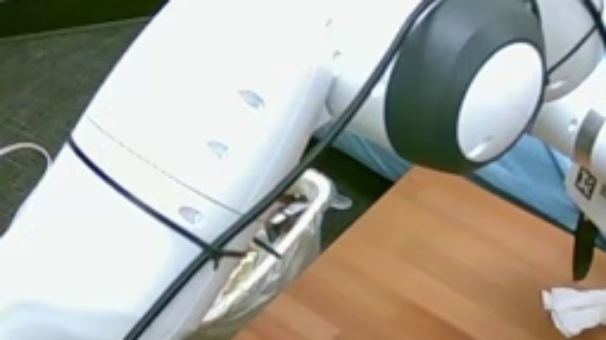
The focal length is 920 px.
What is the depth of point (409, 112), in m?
0.481
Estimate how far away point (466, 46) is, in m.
0.468
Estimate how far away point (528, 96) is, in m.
0.491
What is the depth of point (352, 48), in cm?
49.9
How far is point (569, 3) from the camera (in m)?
0.582
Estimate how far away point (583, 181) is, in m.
1.045
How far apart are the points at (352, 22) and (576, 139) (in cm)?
40.8
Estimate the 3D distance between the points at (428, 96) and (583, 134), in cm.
40.7
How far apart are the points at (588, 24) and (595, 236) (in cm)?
49.7
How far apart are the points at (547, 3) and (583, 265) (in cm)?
57.3
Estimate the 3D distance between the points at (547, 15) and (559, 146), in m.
0.312
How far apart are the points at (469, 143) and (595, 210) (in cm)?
58.7
